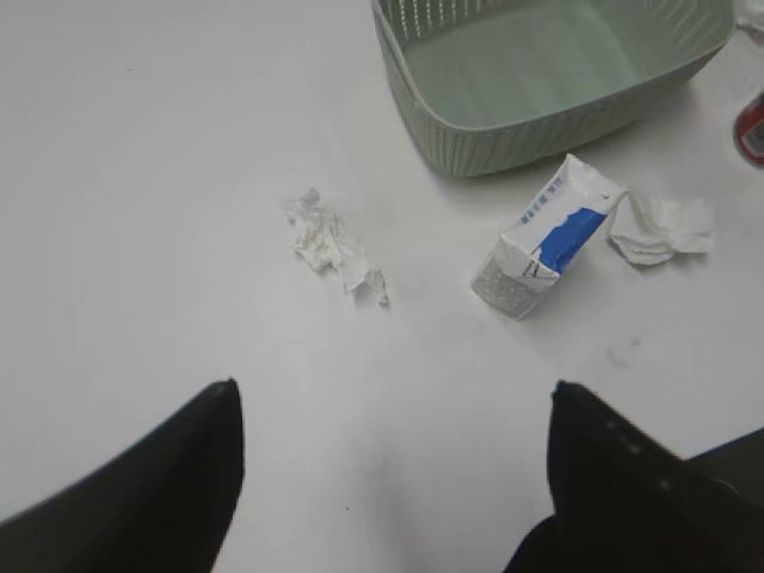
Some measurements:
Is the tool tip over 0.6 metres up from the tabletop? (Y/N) N.
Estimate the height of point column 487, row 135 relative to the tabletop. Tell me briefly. Its height is 0.089 metres.
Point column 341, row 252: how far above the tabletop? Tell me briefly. It's 0.025 metres up.
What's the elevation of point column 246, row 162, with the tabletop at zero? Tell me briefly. Its height is 0.000 metres.
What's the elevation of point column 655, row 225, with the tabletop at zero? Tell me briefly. It's 0.017 metres up.
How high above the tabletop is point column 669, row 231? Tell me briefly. Its height is 0.017 metres.
